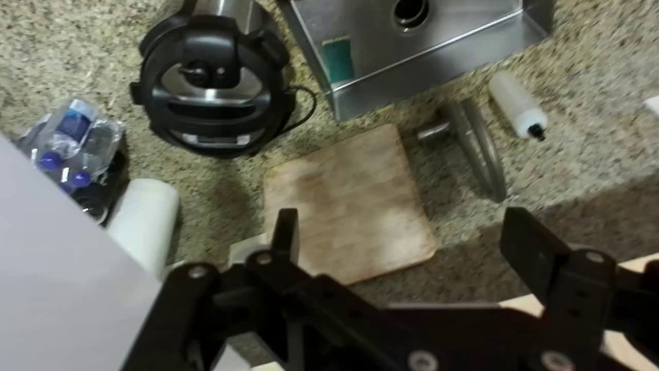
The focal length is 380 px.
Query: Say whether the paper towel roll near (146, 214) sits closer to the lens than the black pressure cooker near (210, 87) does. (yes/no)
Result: No.
